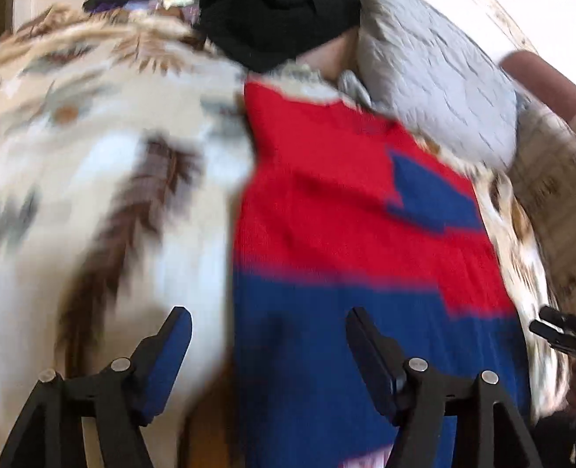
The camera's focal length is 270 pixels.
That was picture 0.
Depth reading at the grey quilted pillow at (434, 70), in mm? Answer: Roughly 404 millimeters from the viewpoint.
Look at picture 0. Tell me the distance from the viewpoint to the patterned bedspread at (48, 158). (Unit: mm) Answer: I'd say 135 millimeters.
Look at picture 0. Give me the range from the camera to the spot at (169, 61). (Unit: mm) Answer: Around 274 millimeters.
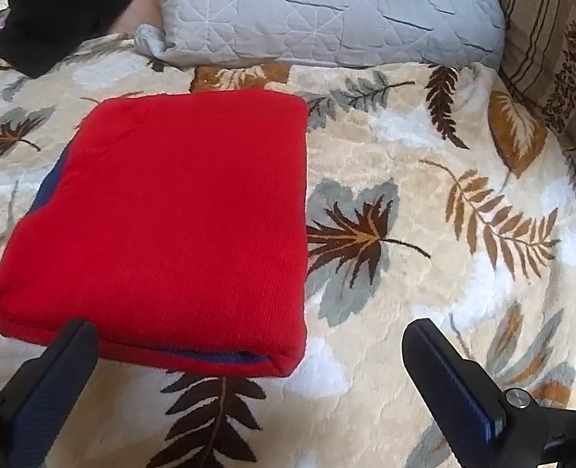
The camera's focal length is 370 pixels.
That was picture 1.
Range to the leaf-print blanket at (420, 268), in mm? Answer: 280 millimeters or so.
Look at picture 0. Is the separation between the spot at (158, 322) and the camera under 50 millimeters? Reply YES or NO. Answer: NO.
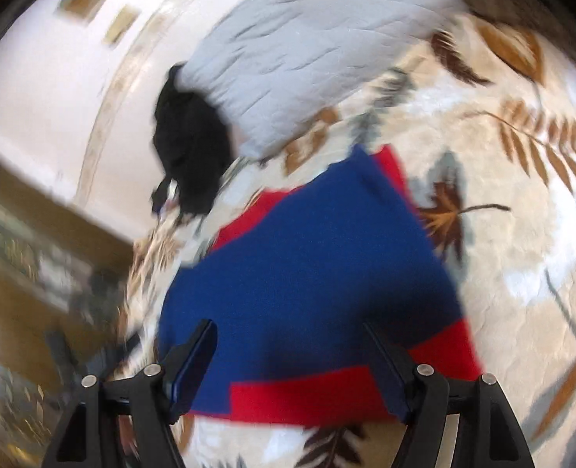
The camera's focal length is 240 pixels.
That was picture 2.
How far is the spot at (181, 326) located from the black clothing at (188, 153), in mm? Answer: Around 444 millimeters.
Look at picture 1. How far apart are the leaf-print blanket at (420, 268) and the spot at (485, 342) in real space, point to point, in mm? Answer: About 80 millimeters apart.
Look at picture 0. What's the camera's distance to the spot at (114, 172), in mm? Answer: It's roughly 149 millimeters from the lens.
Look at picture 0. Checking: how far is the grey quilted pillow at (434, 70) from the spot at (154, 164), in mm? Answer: ~531 millimeters
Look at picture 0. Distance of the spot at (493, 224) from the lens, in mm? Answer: It's 410 millimeters away.
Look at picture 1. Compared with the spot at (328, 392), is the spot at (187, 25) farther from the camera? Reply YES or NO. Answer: YES.
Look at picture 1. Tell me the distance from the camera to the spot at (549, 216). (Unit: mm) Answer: I'd say 339 millimeters.
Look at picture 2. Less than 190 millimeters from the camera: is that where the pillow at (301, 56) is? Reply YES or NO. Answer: NO.
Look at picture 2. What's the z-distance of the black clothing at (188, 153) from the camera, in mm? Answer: Somewhere near 560 millimeters.
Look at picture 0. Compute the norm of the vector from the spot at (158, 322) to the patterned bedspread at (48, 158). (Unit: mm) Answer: Somewhere around 154 millimeters.
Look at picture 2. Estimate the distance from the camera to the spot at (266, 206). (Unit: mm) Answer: Roughly 324 millimeters.
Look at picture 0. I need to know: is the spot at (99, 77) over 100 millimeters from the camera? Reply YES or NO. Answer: YES.
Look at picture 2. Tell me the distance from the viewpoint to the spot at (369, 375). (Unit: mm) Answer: About 121 millimeters from the camera.
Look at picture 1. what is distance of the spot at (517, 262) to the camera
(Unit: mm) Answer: About 291 millimeters from the camera.
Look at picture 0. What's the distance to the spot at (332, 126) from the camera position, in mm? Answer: That's 302 millimeters.
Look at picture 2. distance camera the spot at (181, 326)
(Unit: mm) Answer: Somewhere near 297 millimeters.
